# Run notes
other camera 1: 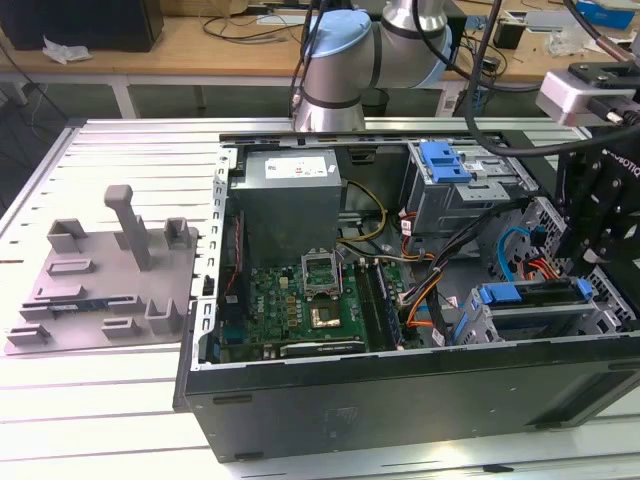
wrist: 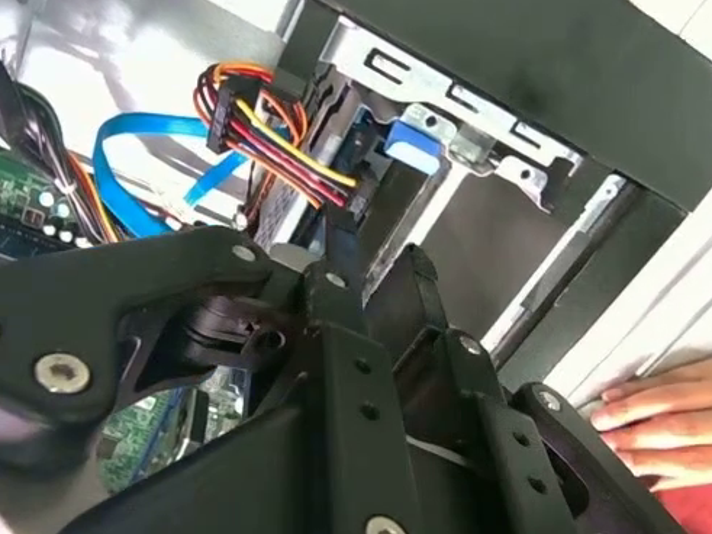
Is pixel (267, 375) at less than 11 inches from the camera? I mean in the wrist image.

yes

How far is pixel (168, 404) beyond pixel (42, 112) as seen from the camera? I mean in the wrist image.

5.8 inches

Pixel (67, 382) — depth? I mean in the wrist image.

2.5 inches

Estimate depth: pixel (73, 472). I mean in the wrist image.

2.6 inches

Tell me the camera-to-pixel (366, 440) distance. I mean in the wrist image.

2.9 inches

